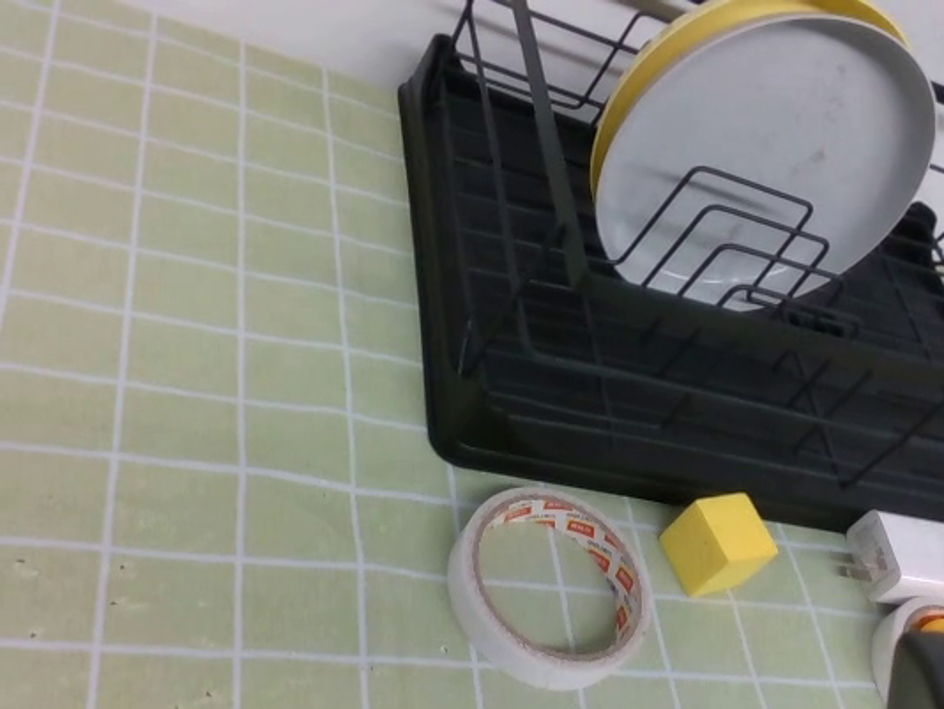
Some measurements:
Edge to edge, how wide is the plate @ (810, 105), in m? 0.194 meters
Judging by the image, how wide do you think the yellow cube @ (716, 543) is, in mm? 49 millimeters
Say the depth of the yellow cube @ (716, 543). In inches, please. 20.2 inches
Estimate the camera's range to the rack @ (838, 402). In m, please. 0.655 meters
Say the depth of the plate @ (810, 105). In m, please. 0.596 meters
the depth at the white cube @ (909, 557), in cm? 58.4 centimeters
